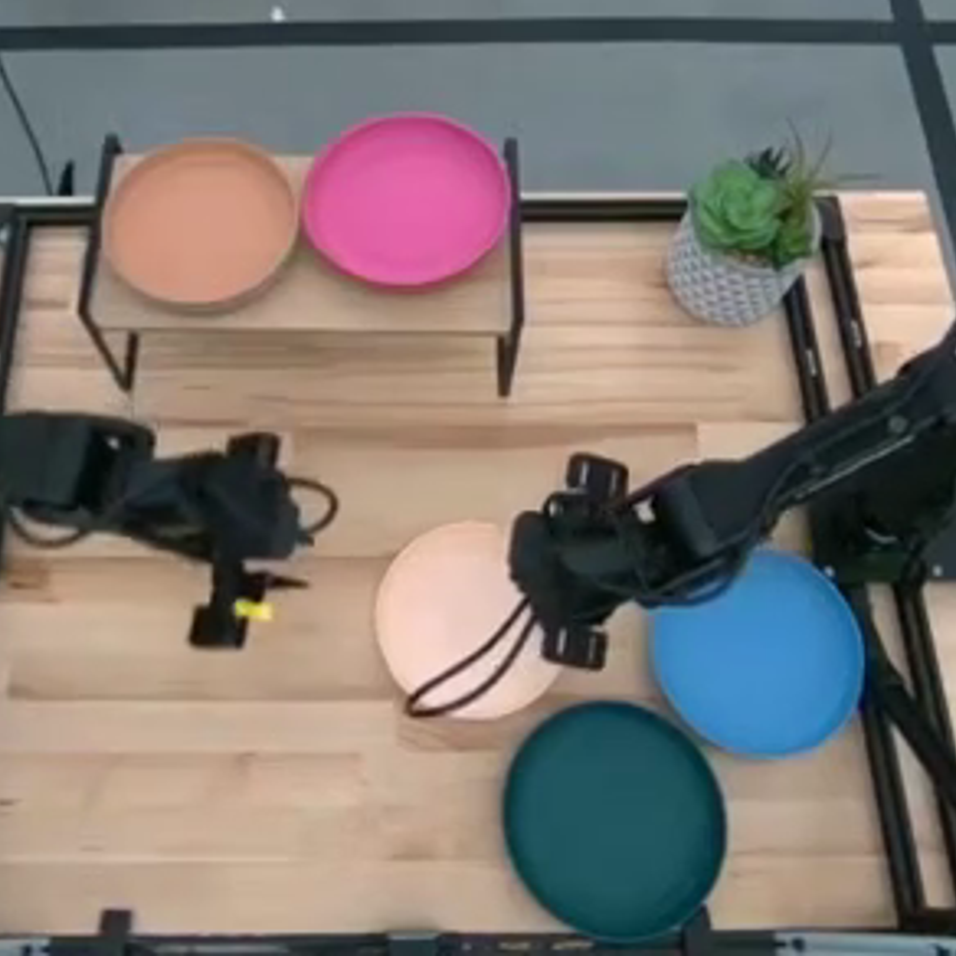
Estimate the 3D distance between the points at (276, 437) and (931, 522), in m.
0.57
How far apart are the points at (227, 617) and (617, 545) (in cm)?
30.3
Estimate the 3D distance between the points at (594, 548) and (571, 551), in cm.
1.9
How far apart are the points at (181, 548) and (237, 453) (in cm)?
10.4
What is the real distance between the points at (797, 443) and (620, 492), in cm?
22.6
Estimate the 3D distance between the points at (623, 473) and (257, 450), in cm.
32.0
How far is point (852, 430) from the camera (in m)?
0.69
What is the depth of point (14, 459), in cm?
72.3
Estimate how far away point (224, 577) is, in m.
0.84
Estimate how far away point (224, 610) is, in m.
0.81
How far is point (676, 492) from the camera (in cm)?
74.4
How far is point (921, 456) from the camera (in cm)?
84.8
